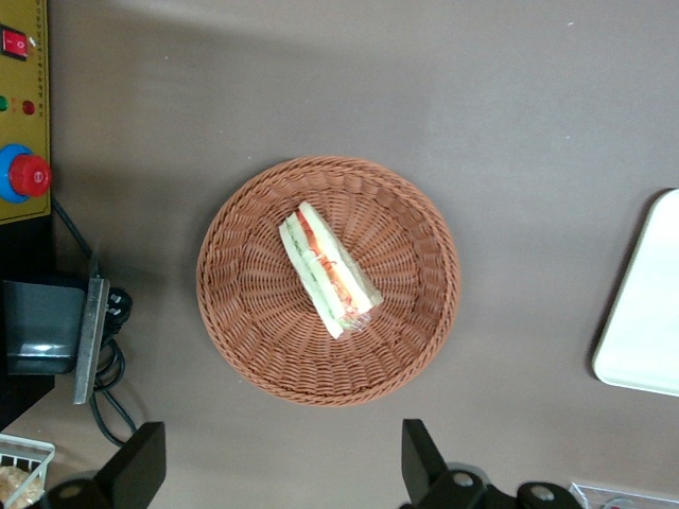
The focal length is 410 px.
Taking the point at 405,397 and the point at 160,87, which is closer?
the point at 160,87

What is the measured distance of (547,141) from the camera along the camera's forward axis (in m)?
0.482

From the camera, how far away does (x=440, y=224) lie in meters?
0.446

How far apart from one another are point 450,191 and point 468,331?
0.604 ft

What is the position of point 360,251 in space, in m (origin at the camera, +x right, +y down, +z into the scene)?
(0.021, -0.010, 0.493)

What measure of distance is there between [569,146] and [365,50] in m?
0.264

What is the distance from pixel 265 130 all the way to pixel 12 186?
25.9cm

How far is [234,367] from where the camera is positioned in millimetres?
484

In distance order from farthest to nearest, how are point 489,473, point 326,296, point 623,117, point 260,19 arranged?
point 489,473, point 623,117, point 260,19, point 326,296

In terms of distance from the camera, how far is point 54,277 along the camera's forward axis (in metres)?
0.439

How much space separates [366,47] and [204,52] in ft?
0.592

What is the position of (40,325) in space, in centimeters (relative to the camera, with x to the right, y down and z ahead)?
(-30.9, 6.7, 41.9)

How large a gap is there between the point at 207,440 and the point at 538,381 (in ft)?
1.515

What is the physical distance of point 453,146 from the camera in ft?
1.581

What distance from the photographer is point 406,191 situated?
0.438 m

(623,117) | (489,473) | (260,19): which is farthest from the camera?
(489,473)

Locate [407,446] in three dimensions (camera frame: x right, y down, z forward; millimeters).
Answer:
(22, 62, 137)

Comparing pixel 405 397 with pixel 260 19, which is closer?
pixel 260 19

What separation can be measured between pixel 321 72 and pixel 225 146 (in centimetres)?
13.9

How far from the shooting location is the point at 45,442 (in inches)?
22.32

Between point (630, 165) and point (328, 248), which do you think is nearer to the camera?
point (328, 248)

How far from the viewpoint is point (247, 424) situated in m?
0.563

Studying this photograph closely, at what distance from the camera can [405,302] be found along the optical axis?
51.2cm
